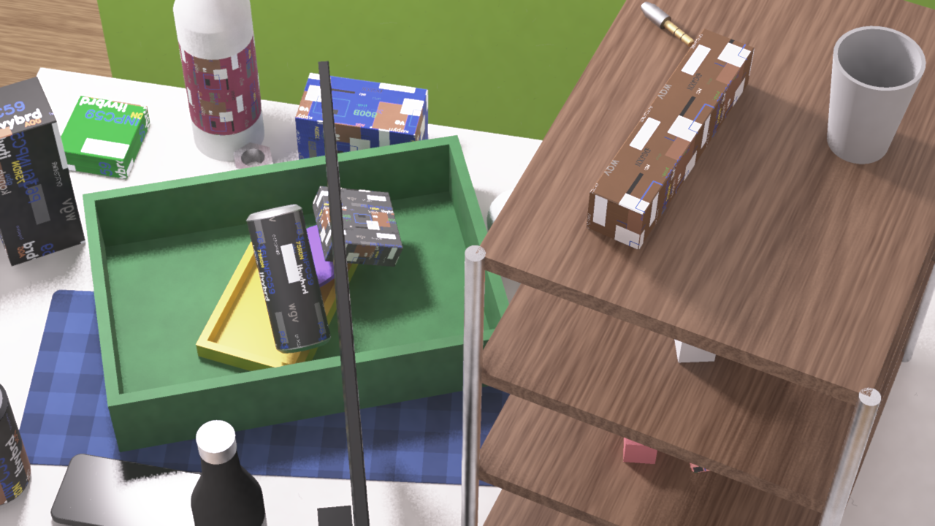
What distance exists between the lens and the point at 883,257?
1.282 metres

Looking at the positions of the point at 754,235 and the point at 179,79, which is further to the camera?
the point at 179,79

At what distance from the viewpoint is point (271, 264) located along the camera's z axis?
66.21 inches

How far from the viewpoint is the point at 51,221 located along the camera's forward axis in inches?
70.88

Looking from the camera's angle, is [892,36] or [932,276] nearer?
[892,36]

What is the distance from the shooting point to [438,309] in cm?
178.9

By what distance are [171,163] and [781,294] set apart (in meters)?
0.853

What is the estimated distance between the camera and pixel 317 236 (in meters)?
1.803

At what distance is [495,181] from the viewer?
190.3 cm

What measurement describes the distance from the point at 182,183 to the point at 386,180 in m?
0.208

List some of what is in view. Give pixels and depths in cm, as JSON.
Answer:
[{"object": "can", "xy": [288, 279], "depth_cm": 168.1}]

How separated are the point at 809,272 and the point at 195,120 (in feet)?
2.702

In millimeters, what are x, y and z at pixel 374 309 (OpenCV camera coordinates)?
(-92, 46, 1788)

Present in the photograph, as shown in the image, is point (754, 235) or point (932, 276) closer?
point (754, 235)

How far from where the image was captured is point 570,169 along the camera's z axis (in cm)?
133.3

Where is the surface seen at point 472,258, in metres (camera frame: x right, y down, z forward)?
(0.004, -0.003, 1.278)

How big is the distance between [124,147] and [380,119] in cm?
27.3

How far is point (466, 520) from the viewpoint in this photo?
155.0 cm
